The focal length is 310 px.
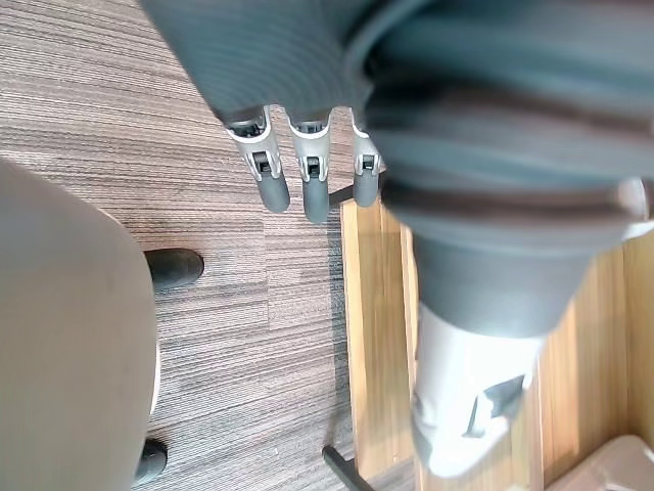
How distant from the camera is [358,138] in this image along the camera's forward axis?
0.126 meters

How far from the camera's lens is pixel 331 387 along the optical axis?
67.4 centimetres

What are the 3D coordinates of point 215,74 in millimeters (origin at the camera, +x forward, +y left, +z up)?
(73, 29, 43)

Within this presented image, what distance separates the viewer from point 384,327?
0.606m

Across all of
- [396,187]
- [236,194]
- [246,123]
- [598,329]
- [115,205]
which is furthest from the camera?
[236,194]

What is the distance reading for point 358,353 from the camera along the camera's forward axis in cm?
59.1

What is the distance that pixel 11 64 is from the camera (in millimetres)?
414

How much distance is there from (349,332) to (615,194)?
0.566m

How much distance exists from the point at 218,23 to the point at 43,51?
23.41 inches

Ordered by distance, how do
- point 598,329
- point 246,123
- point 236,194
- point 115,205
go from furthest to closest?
1. point 236,194
2. point 115,205
3. point 598,329
4. point 246,123

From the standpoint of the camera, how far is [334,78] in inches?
2.55

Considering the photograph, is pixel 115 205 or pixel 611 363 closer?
pixel 611 363

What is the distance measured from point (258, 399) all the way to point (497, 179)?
2.103 feet

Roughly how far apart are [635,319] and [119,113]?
30.25 inches

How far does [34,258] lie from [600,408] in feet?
1.610

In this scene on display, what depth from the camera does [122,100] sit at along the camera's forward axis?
0.480m

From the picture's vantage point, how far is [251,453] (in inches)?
23.10

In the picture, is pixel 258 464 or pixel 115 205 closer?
pixel 115 205

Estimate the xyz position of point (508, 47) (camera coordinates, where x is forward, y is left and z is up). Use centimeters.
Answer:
(3.8, -2.2, 2.6)

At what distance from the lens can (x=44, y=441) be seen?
108 mm

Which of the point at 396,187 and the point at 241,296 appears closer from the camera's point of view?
the point at 396,187

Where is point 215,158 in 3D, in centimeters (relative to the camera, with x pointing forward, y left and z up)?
(54.9, 21.3, 17.2)

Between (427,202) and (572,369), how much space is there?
36.3 cm
